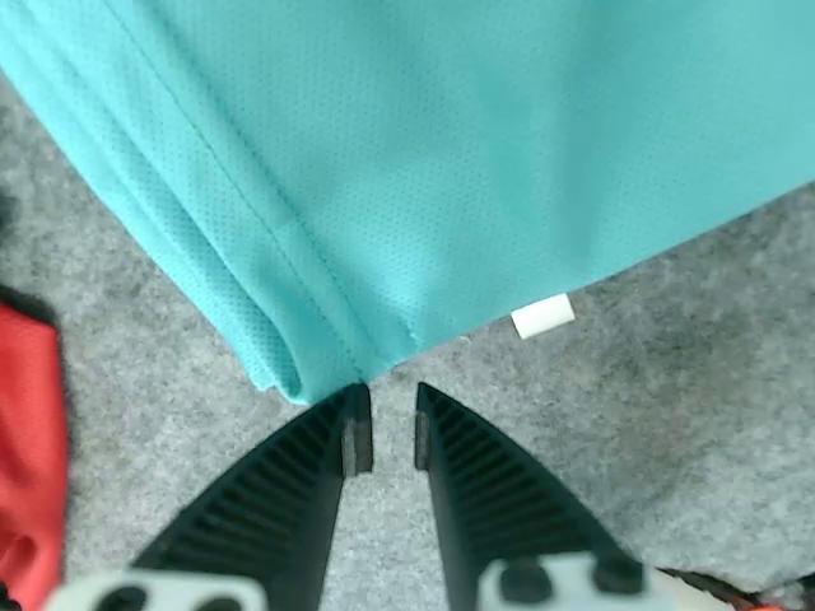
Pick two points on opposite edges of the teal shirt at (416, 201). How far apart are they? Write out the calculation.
True size ≈ 14.0 cm
Edges: (103, 201), (767, 201)
Apparent size = 767 - 103 = 664 px
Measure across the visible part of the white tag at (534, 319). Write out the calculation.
True size ≈ 1.4 cm
Edges: (514, 327), (571, 305)
Apparent size = sqrt((571 - 514)^2 + (327 - 305)^2) = 61 px
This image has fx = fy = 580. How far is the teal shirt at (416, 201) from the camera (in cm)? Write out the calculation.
Depth = focal length * true size / apparent size = 580 * 14.0 / 664 = 12.2 cm
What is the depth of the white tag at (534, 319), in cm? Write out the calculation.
Depth = focal length * true size / apparent size = 580 * 1.4 / 61 = 13.3 cm
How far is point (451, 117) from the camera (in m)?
0.12
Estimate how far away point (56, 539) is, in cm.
13.8
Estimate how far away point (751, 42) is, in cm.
11.3
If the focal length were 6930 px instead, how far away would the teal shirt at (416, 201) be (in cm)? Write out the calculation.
Depth = focal length * true size / apparent size = 6930 * 14.0 / 664 = 146.1 cm
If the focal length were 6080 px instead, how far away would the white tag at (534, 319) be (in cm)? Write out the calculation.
Depth = focal length * true size / apparent size = 6080 * 1.4 / 61 = 139.5 cm
